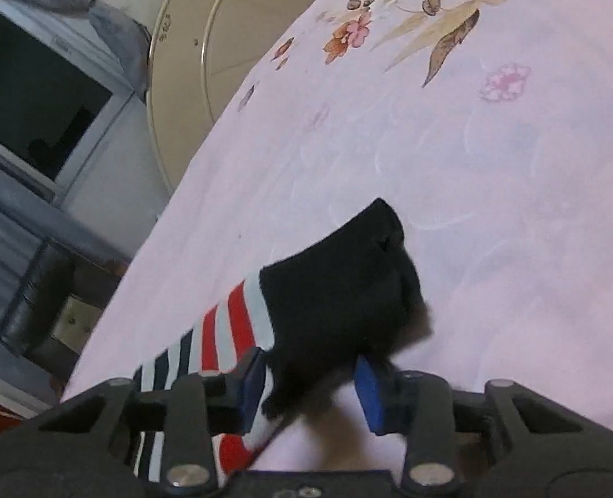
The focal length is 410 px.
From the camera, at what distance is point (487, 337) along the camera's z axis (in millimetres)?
98

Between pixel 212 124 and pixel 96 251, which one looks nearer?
pixel 96 251

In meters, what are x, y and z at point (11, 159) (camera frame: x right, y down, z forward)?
(-1.249, -0.388, 1.393)

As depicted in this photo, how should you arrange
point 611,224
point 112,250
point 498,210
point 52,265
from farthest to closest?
1. point 112,250
2. point 52,265
3. point 498,210
4. point 611,224

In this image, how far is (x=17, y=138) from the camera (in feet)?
4.649

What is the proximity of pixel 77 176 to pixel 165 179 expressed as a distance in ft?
1.303

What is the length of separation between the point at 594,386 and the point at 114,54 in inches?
72.86

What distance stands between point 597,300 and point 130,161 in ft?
5.958

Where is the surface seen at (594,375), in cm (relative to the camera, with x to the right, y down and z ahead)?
(6.2, 2.7, 7.0)

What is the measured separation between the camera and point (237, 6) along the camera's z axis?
1.616m

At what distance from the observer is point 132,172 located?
5.437 ft

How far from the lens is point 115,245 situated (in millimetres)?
1657

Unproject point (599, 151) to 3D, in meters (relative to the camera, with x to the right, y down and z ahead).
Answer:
(0.082, -0.028, 0.093)

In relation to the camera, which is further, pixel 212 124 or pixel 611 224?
pixel 212 124

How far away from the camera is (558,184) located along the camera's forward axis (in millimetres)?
100

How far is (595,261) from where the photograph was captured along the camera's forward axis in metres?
0.082

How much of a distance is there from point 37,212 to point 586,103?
5.559 feet

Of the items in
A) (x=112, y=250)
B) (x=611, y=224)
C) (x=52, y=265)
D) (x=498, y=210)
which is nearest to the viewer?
(x=611, y=224)

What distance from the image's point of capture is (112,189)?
1.627 m

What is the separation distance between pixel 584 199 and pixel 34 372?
190.0 centimetres

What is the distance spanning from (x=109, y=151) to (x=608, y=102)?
181.6cm

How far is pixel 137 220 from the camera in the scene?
1.692 meters

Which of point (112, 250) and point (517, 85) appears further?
point (112, 250)
